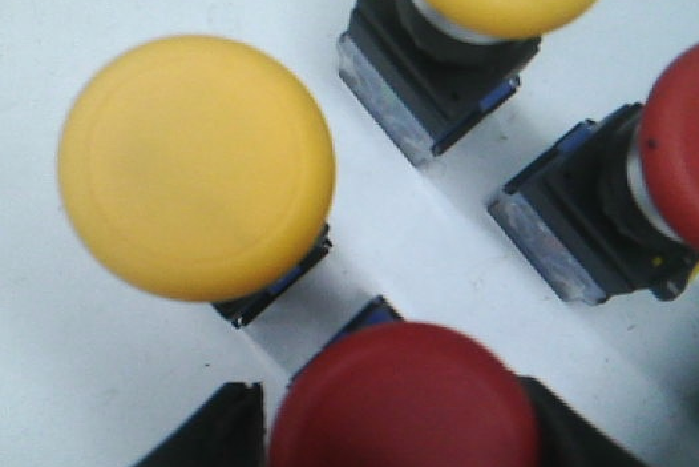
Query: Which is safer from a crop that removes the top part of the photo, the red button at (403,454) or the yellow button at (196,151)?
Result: the red button
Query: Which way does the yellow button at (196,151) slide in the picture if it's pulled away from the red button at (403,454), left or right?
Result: left
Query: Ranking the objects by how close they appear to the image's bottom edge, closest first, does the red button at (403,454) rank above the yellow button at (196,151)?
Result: yes
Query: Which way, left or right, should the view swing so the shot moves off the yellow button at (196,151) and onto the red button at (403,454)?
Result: right
